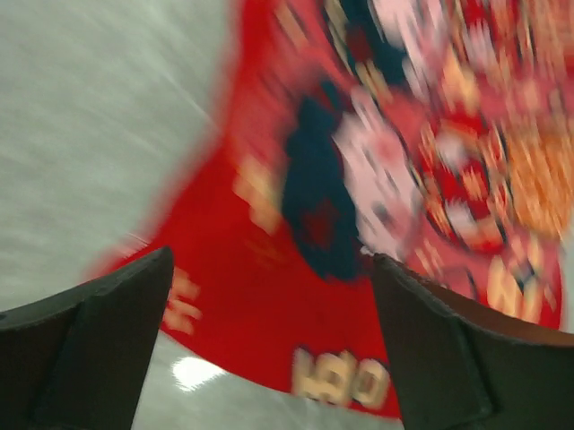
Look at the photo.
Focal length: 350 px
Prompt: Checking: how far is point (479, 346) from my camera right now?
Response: 6.5 cm.

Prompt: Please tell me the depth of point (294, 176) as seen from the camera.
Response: 29.9 cm.

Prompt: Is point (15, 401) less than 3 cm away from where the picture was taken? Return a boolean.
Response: False

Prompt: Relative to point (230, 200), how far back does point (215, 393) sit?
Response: 6.6 cm.

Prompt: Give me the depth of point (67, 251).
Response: 34.2 cm.

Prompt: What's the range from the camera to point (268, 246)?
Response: 29.3 cm.

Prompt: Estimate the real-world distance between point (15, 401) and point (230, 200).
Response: 23.4 cm.

